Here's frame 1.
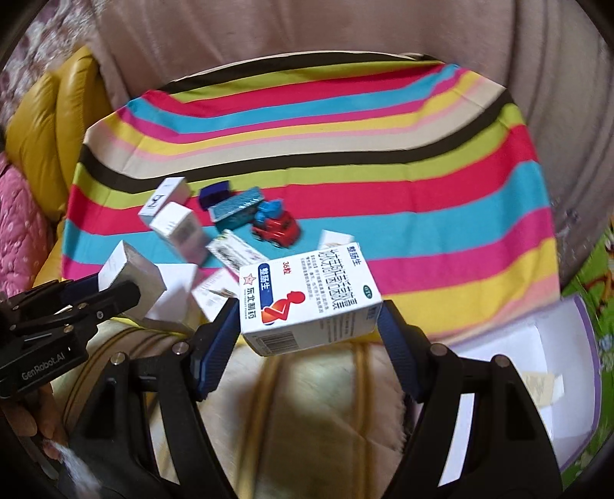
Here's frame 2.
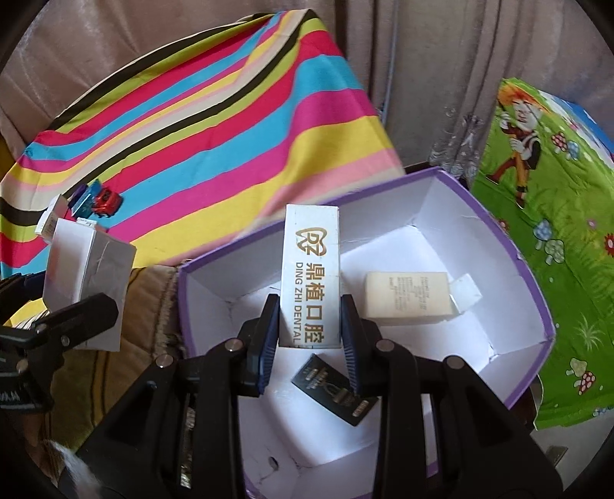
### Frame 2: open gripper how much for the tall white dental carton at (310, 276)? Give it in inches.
Close to 1in.

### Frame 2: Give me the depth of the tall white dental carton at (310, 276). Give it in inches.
5in from the camera.

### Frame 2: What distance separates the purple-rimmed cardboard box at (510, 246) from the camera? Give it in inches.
Maybe 7in.

